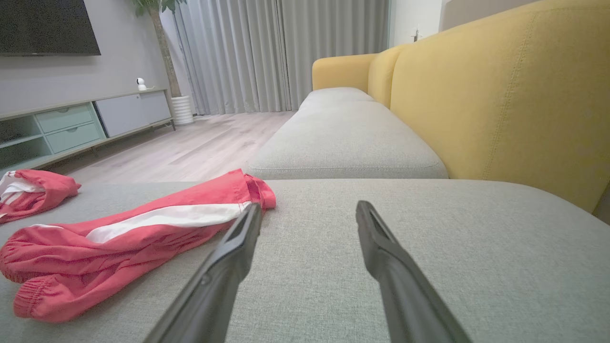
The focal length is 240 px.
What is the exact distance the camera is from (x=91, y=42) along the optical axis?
2.064 m

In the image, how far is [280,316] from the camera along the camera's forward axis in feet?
0.641

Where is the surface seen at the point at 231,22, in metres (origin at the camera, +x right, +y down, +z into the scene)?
(-1.033, -2.372, 3.239)

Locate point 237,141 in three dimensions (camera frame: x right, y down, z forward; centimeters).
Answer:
(-64.1, -46.7, 221.7)

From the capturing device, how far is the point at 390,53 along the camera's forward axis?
5.081 ft

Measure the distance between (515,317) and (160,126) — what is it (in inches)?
145.85

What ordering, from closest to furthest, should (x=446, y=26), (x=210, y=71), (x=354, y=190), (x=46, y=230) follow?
1. (x=46, y=230)
2. (x=354, y=190)
3. (x=446, y=26)
4. (x=210, y=71)

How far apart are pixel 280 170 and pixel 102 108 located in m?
2.223

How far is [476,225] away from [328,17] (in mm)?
3680

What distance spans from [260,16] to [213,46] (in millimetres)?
817

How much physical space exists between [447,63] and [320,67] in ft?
7.334

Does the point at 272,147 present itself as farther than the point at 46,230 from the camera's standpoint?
Yes

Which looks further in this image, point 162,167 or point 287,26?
point 287,26

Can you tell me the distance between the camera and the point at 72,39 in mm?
1897

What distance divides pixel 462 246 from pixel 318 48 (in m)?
3.655

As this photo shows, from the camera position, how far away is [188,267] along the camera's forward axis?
247mm

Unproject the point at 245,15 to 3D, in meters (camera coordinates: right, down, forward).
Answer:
(-0.826, -2.429, 3.189)

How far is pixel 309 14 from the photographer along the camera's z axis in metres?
3.104

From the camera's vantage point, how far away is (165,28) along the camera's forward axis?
309.9 cm

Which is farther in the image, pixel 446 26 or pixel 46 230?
pixel 446 26

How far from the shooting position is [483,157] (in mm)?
526

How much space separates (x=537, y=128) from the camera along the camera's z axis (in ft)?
1.476

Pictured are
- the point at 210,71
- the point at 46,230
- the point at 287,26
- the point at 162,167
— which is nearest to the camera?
the point at 46,230
